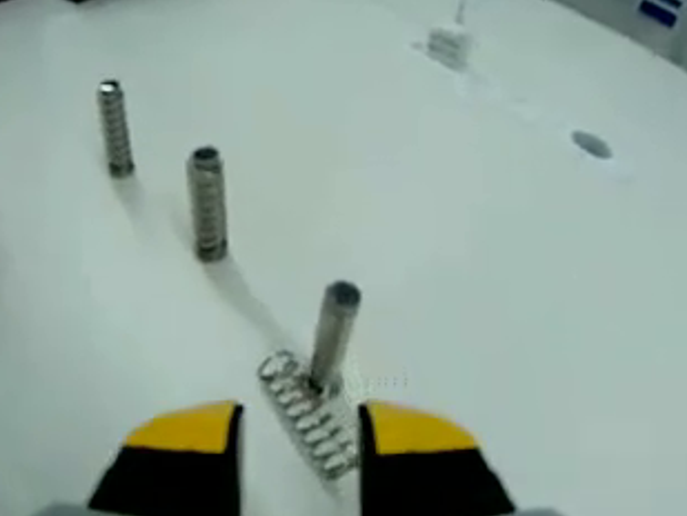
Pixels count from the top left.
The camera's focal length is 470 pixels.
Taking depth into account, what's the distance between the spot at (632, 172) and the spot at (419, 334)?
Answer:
~10.5in.
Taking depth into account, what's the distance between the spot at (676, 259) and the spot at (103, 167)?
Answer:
~14.9in.
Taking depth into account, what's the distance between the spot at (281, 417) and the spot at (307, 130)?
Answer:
~7.9in.
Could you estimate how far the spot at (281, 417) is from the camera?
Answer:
~6.6in.
